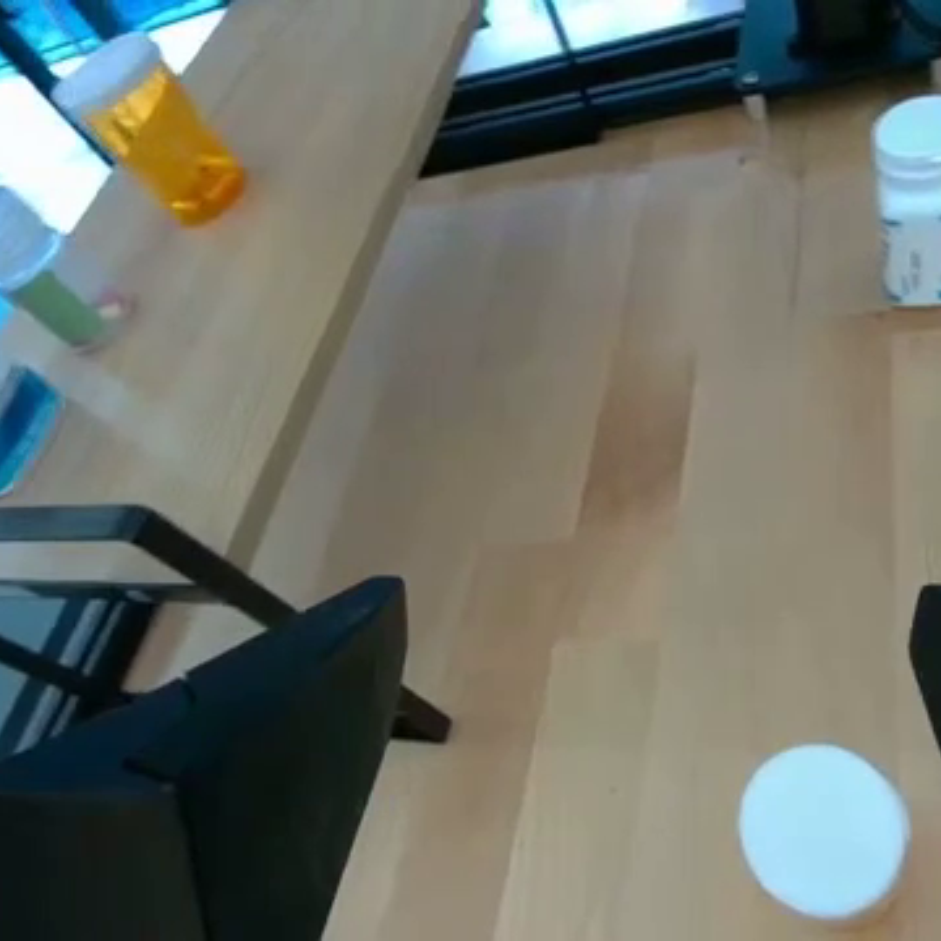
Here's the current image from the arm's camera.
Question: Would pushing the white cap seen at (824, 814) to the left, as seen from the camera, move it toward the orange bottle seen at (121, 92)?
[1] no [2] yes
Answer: 2

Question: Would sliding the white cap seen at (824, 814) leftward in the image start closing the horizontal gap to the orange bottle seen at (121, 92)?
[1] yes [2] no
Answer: 1

